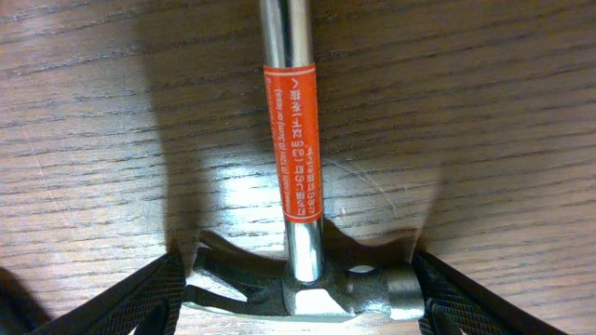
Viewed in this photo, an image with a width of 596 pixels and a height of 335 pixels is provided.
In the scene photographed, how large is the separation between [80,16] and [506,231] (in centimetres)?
12.0

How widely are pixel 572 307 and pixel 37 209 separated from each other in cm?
17.7

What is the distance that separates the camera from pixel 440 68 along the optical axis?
65 mm

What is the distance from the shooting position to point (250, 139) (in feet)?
0.24

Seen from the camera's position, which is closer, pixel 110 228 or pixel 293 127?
pixel 293 127

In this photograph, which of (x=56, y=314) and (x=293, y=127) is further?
(x=56, y=314)

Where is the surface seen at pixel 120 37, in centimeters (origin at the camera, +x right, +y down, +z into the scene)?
(-3.7, -2.7, 6.3)

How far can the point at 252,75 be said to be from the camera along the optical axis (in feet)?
0.22

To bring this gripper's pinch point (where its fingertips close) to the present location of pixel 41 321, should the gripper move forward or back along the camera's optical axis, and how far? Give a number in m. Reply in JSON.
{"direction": "forward", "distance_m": 0.018}

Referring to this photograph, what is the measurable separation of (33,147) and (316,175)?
72 millimetres

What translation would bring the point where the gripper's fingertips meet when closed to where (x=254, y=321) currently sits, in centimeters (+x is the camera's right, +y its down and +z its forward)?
(-1.5, 2.3, 1.7)

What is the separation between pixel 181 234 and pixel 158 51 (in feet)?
0.17

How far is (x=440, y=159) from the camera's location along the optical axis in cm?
7.6

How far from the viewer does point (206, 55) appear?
0.07 m

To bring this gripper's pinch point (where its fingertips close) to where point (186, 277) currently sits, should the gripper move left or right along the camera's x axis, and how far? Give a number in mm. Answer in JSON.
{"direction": "left", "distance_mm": 35}

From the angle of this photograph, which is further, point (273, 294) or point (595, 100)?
point (273, 294)

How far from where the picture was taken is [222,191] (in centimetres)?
8.2

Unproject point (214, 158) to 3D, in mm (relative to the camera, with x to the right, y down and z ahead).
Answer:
(-21, -2, 77)

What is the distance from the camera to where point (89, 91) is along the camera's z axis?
0.226ft

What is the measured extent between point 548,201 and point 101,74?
4.66 inches

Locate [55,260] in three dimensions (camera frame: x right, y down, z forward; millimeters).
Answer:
(-78, 30, 97)

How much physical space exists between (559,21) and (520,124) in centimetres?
2.2

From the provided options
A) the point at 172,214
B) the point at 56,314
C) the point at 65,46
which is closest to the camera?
the point at 65,46

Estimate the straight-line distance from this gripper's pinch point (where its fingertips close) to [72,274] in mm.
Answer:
75

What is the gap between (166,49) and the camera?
2.52 inches

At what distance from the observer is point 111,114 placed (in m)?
0.07

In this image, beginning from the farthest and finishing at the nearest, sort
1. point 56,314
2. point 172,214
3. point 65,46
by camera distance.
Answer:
point 56,314, point 172,214, point 65,46
